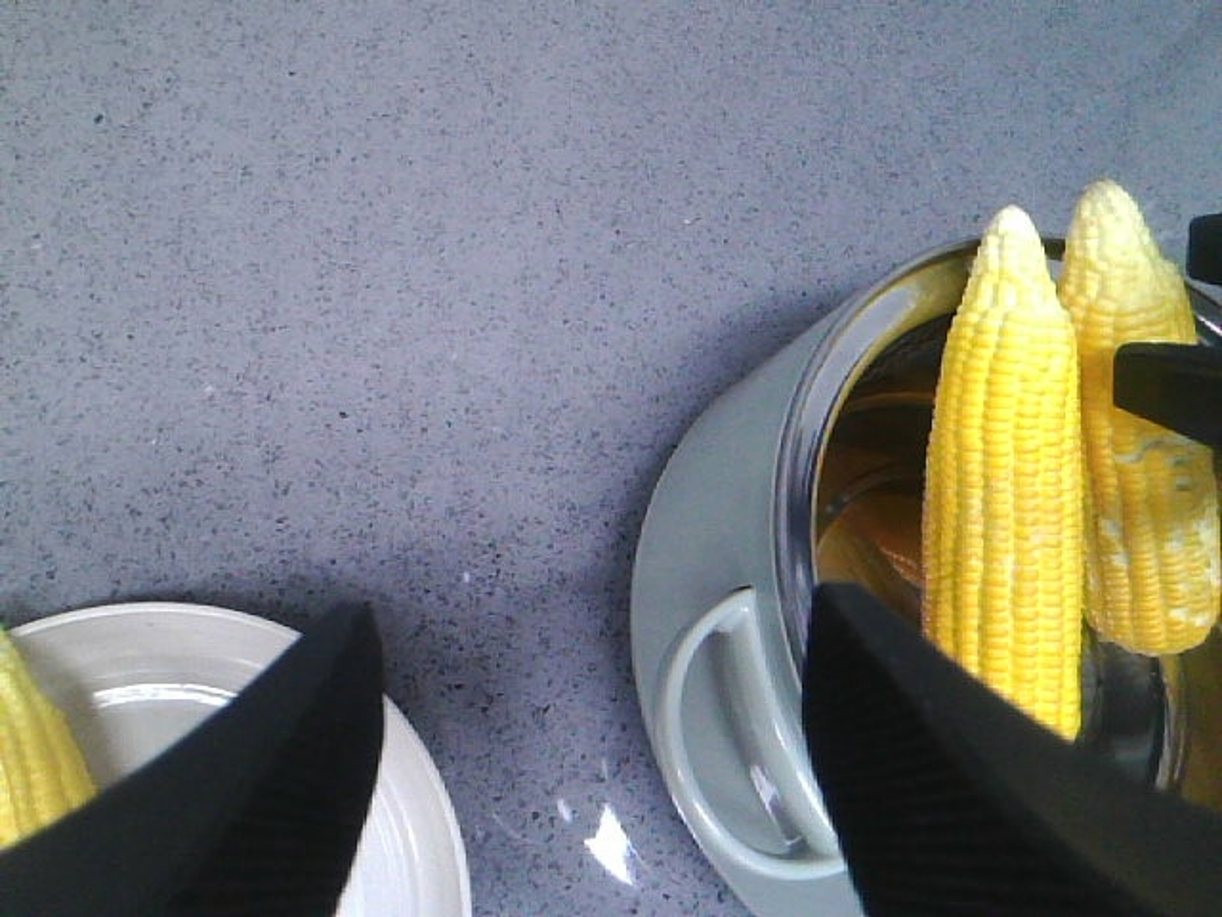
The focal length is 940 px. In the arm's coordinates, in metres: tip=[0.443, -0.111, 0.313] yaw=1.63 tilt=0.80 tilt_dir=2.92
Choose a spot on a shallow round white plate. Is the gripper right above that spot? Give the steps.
Shallow round white plate: pixel (134, 673)
Going straight down, the gripper lands at: (381, 748)
Gap right in the picture ≈ -0.080 m
Gap up in the picture ≈ 0.020 m
Picture right, in the arm's axes = (cos(yaw), sin(yaw)) = (cos(1.63), sin(1.63)) = (-0.059, 0.998)
Picture up, in the arm's axes = (-sin(yaw), cos(yaw)) = (-0.998, -0.059)
Move = gap right × picture right + gap up × picture up = -0.080 × (-0.059, 0.998) + 0.020 × (-0.998, -0.059) = (-0.015, -0.081) m
New position = tip + move = (0.443, -0.111) + (-0.015, -0.081) = (0.428, -0.192) m
Length of the move = √((-0.015)² + (-0.081)²) = 0.082 m
Lined up (within 0.02 m)? 0.082 ≥ 0.02, so no
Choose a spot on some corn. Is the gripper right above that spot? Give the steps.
Corn: pixel (1152, 533)
Going straight down, the gripper lands at: (381, 748)
Gap right in the picture ≈ 0.239 m
Gap up in the picture ≈ 0.069 m
Picture right, in the arm's axes = (cos(yaw), sin(yaw)) = (cos(1.63), sin(1.63)) = (-0.059, 0.998)
Picture up, in the arm's axes = (-sin(yaw), cos(yaw)) = (-0.998, -0.059)
Move = gap right × picture right + gap up × picture up = 0.239 × (-0.059, 0.998) + 0.069 × (-0.998, -0.059) = (-0.083, 0.234) m
New position = tip + move = (0.443, -0.111) + (-0.083, 0.234) = (0.360, 0.123) m
Length of the move = √((-0.083)² + 0.234²) = 0.248 m
Lined up (within 0.02 m)? 0.248 ≥ 0.02, so no
